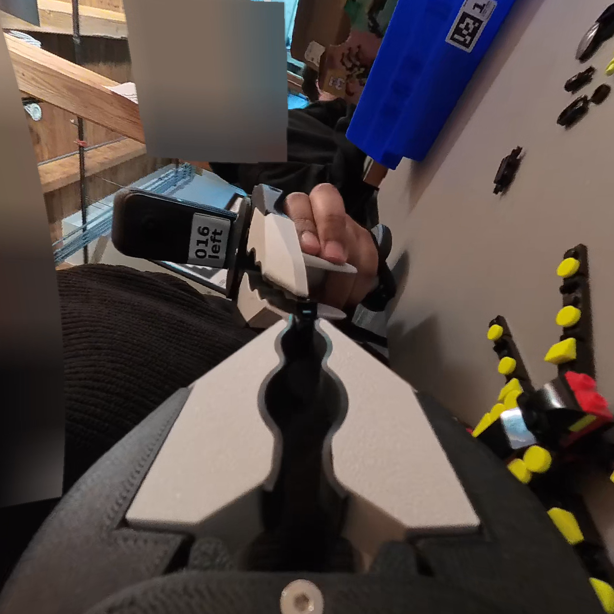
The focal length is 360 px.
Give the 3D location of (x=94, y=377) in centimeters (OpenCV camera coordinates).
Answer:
(-14.0, 4.9, 23.3)

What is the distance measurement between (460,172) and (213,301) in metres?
0.281

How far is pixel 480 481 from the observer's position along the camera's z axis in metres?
0.067

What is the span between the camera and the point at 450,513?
62 mm

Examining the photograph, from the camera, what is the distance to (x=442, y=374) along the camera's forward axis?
8.78 inches

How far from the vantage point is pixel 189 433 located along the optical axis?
0.078 m

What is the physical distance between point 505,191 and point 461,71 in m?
0.254

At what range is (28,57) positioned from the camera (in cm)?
184.0

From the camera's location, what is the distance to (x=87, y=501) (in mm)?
62

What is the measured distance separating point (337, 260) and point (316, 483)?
0.145m

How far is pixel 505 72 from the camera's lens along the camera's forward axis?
0.335m

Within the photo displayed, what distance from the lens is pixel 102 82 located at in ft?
6.264

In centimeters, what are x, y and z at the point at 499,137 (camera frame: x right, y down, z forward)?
(14.2, -12.1, 29.1)

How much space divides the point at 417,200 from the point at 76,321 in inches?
14.69

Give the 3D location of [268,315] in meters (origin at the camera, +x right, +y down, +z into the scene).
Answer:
(-0.020, 0.006, 0.180)

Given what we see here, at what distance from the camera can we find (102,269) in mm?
372

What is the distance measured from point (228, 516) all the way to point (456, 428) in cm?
5.3

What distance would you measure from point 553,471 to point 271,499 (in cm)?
9.2
